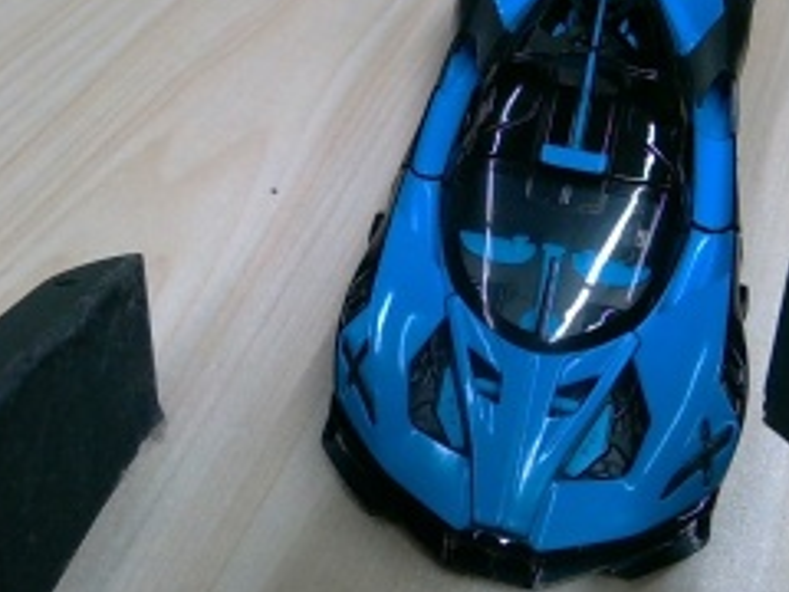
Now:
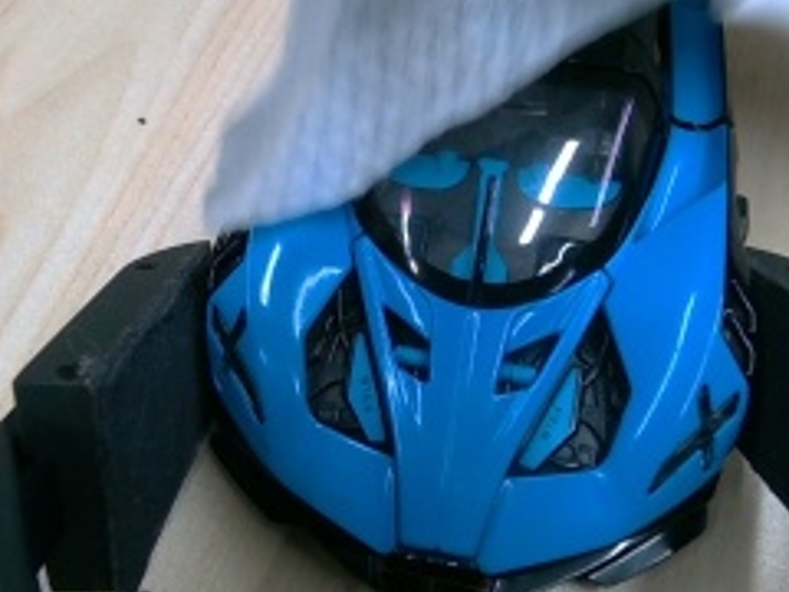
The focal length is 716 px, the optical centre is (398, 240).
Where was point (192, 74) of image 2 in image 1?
[312, 156]
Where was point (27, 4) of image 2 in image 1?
[185, 98]
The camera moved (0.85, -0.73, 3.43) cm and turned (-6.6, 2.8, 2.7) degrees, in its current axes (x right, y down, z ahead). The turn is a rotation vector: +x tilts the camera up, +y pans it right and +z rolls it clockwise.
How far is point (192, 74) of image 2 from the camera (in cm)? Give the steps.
In image 1: (312, 156)
Lens distortion: small
Corrected for the turn = (312, 156) rotated by (6.6, -2.8, -2.7) degrees = (268, 75)
Parallax in x = 268 − 192 = 76 px
Pixels from centre = 268 − 398 = -130 px
Depth = (focal length × move right − pixels from centre × move ahead) ÷ parallax = (716 × 0.85 − (-130) × 3.43) ÷ 76 = (608.6 − (-445.9)) ÷ 76 = 1054.5 ÷ 76 = 13.9 cm
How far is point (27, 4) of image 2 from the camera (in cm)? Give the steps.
In image 1: (185, 98)
Lens distortion: small
Corrected for the turn = (185, 98) rotated by (6.6, -2.8, -2.7) degrees = (130, 18)
Parallax in x = 130 − 27 = 103 px
Pixels from centre = 130 − 398 = -268 px
Depth = (focal length × move right − pixels from centre × move ahead) ÷ parallax = (716 × 0.85 − (-268) × 3.43) ÷ 103 = (608.6 − (-919.24)) ÷ 103 = 1527.84 ÷ 103 = 14.8 cm
